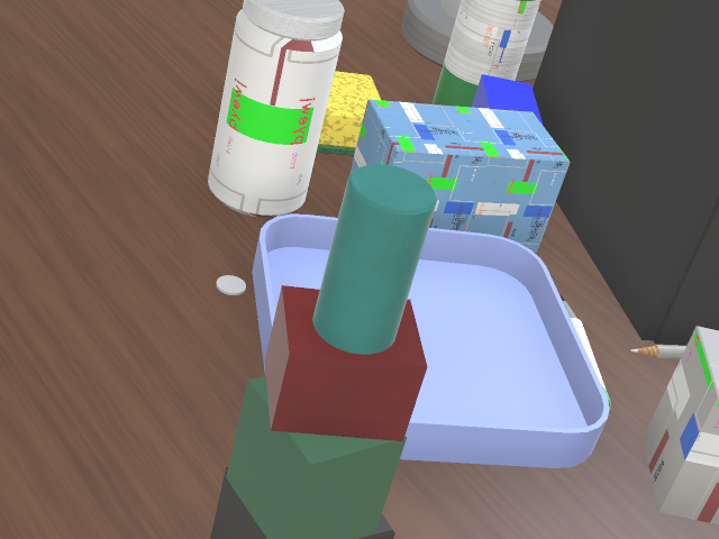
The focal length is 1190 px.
lens-to-spot at pixel (x=645, y=396) distance:
730 millimeters
the jar seen at (x=274, y=103) depth from viewpoint:
744 millimeters
depth to the block seen at (x=338, y=377):
453 millimeters
the box seen at (x=471, y=164) depth from viewpoint:
778 millimeters
the block seen at (x=338, y=377) ↔ the jar seen at (x=274, y=103) distance:
329 millimeters
line length the spot at pixel (x=649, y=213) to the box seen at (x=471, y=164):
121 millimeters
the spot at pixel (x=299, y=392)/the spot at pixel (x=691, y=154) closer to camera:
the spot at pixel (x=299, y=392)
